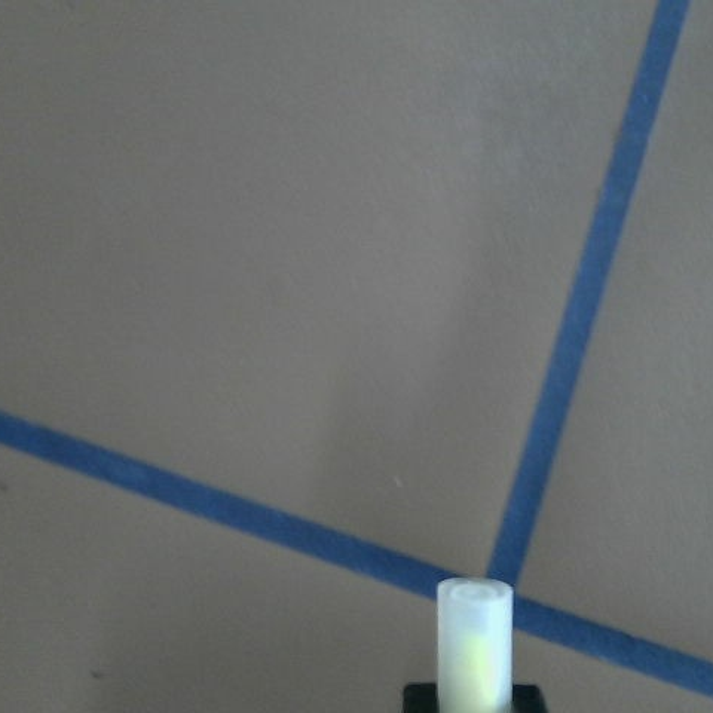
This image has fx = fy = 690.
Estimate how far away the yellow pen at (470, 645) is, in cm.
14.9
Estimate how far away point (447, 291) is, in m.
0.221
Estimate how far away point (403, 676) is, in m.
0.208
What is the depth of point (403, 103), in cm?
22.9
